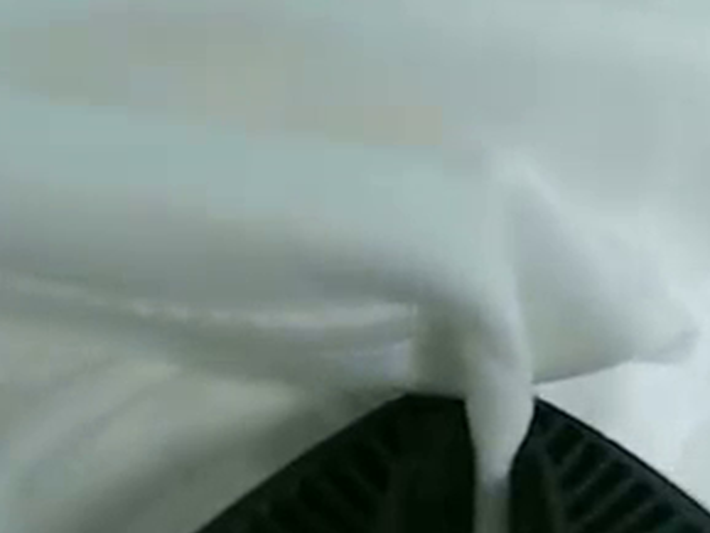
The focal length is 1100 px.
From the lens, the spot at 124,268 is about 13.2 cm away.
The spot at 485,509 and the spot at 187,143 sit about 5.5 cm from each other.
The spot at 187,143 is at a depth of 13.1 cm.
